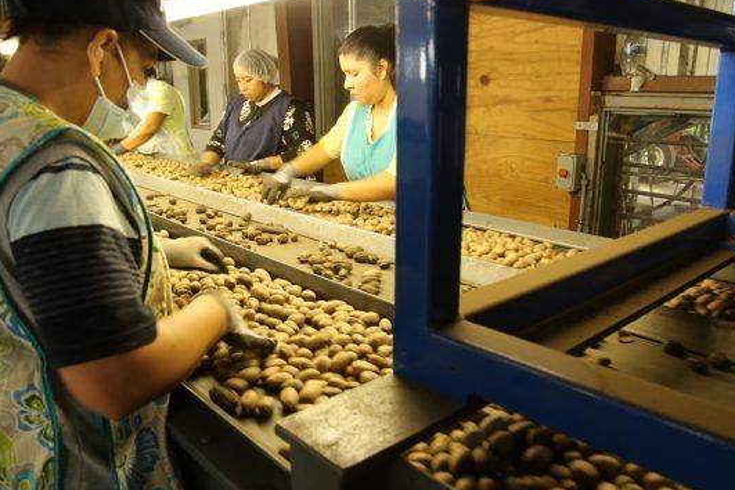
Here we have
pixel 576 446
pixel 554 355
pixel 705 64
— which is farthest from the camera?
pixel 705 64

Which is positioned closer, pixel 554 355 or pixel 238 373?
pixel 554 355

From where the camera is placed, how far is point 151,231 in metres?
1.11

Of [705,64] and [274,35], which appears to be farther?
[274,35]

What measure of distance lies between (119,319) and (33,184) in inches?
9.4

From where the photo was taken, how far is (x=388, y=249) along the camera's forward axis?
2433 mm

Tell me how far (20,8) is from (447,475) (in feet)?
3.45

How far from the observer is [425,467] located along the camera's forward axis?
99cm

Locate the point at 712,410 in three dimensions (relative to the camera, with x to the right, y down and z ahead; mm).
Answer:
(411, 198, 737)

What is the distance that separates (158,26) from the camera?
1.27m

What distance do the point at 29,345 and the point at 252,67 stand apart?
12.6 ft

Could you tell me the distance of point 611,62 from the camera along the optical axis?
4.41 meters

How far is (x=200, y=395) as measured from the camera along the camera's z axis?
1.36 meters

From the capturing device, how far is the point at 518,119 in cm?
502

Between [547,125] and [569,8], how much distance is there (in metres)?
3.86

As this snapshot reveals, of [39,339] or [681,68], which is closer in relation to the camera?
[39,339]

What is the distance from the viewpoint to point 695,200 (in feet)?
12.9

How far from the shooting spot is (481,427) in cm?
107

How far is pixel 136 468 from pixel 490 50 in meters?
4.70

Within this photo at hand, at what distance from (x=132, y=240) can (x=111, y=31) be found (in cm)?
41

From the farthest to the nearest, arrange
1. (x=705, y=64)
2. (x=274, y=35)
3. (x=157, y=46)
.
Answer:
(x=274, y=35)
(x=705, y=64)
(x=157, y=46)

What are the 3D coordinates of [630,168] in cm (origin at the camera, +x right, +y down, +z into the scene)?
(181, -53, 427)

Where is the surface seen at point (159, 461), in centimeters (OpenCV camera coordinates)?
(-44, 46, 128)
